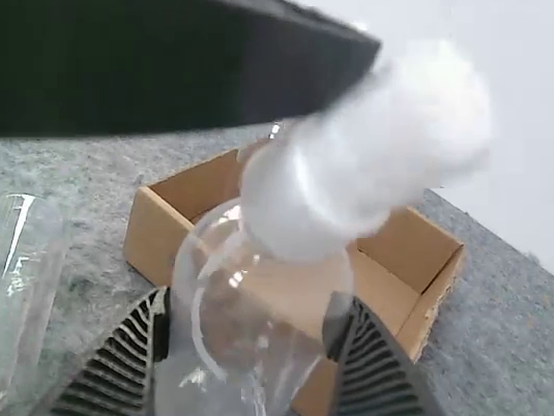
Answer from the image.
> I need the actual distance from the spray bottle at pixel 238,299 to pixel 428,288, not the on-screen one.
26.8 cm
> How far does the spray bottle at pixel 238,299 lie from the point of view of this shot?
10.6 cm
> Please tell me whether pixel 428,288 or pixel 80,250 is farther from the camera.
pixel 428,288
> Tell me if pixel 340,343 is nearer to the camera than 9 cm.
nope
